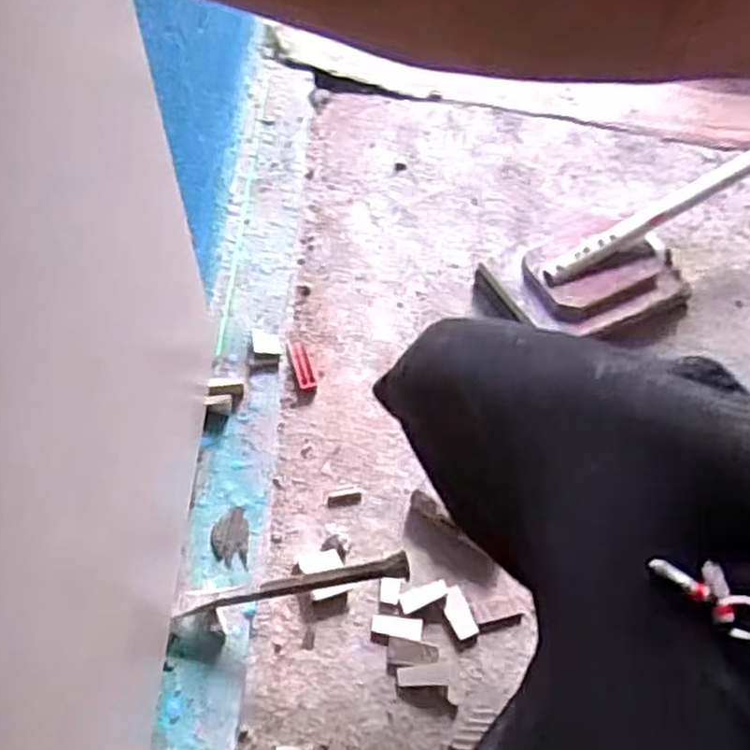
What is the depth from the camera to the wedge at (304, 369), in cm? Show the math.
Edges: (294, 340), (310, 392)
Physical span across the line of sight ≈ 6.7 cm
Apparent span = √((310 - 294)² + (392 - 340)²) = 54 px
Focal length ≈ 740 px
Depth = focal length × physical span / apparent span = 740 × 6.7 / 54 = 91.8 cm
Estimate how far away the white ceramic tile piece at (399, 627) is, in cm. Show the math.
Edges: (370, 623), (422, 630)
Physical span across the line of sight ≈ 5.4 cm
Apparent span = √((422 - 370)² + (630 - 623)²) = 52 px
Depth = focal length × physical span / apparent span = 740 × 5.4 / 52 = 76.8 cm
